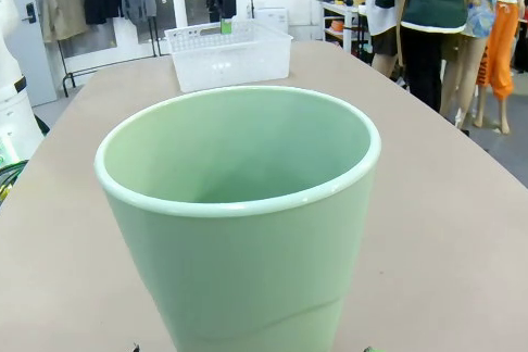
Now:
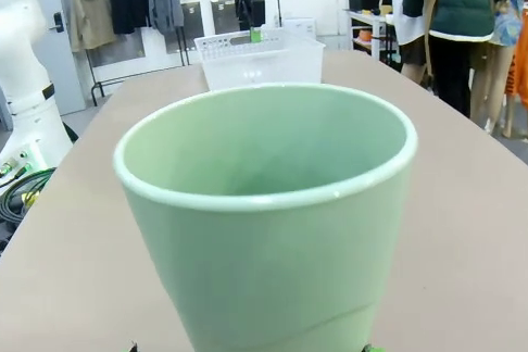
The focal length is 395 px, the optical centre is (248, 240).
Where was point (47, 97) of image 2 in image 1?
[19, 90]
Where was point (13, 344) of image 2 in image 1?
out of view
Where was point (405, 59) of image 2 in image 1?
[377, 49]
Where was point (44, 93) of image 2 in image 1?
[16, 86]
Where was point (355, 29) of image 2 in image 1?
[328, 20]
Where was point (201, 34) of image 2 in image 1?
[173, 24]
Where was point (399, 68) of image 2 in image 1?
[370, 59]
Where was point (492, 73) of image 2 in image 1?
[464, 64]
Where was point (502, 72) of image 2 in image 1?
[474, 63]
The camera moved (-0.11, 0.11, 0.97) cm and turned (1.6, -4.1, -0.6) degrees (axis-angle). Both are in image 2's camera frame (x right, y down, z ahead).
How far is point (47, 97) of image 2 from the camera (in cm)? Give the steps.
Match in image 1: (19, 90)
Lens distortion: too large to triangulate
Depth by eye ≈ 72.6 cm
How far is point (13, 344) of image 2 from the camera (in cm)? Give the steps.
Match in image 1: out of view, so can't triangulate
Depth by eye ≈ 25.5 cm
